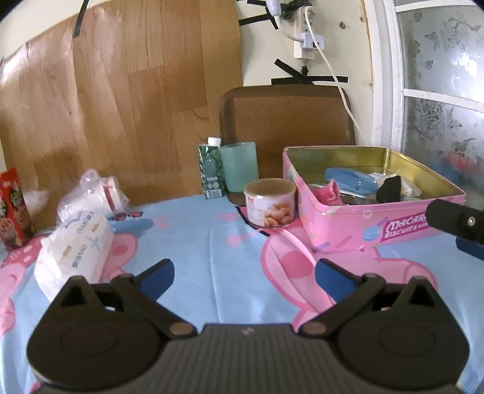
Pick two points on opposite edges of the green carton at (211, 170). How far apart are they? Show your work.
Physical size ~ 5.2 cm
Endpoints: (200, 172), (223, 169)
Size in pixels = sqrt((223 - 200)**2 + (172 - 169)**2) = 23 px
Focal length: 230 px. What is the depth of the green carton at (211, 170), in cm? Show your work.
Distance = focal length * physical size / size in pixels = 230 * 5.2 / 23 = 52.0 cm
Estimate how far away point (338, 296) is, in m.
0.107
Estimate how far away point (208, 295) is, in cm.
24.5
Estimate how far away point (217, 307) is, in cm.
22.8
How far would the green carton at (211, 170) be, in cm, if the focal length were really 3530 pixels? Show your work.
Distance = focal length * physical size / size in pixels = 3530 * 5.2 / 23 = 798.1 cm
